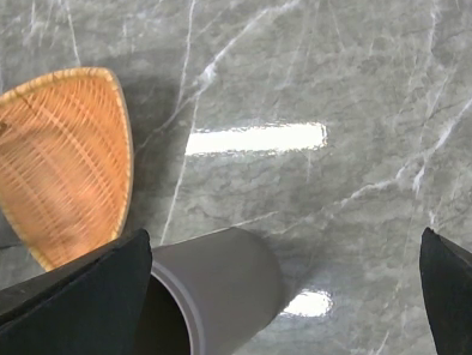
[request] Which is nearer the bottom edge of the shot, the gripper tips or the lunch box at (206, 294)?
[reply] the lunch box at (206, 294)
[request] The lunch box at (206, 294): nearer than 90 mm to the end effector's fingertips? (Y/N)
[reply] N
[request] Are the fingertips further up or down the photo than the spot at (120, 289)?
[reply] up
